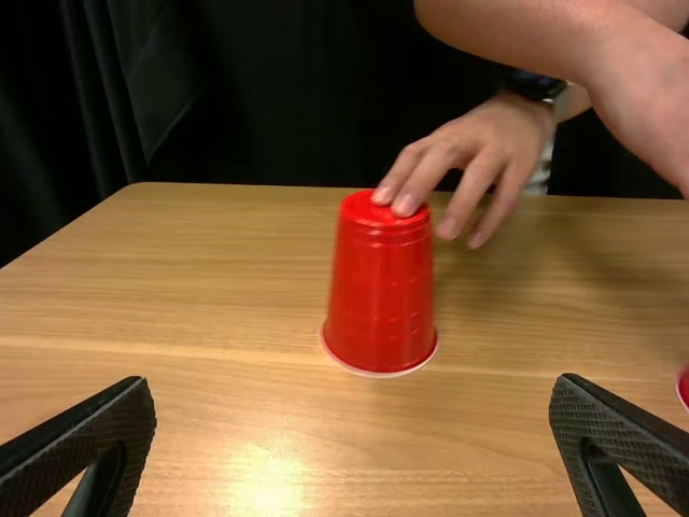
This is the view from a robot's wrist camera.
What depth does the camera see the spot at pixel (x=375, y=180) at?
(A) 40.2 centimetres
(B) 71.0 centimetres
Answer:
B
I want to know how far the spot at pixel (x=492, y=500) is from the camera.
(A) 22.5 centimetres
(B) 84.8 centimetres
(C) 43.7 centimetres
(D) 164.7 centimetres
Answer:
A
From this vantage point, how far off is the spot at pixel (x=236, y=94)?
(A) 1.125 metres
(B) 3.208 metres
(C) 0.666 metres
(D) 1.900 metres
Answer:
C
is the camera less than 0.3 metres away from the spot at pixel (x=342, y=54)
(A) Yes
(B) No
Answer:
B
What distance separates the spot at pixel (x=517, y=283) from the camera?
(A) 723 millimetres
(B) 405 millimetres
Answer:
B
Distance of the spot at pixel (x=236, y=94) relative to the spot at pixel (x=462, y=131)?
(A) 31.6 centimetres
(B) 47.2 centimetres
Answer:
B
